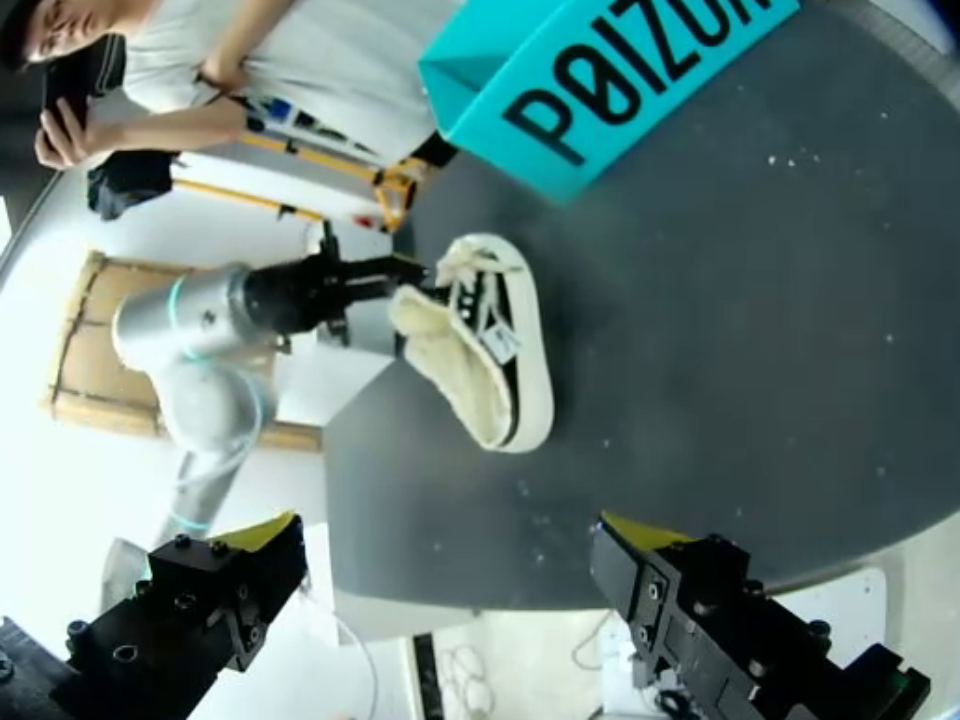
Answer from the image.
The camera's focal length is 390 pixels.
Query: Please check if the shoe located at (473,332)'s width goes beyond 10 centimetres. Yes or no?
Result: Yes
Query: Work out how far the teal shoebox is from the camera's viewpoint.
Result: Roughly 23.2 centimetres
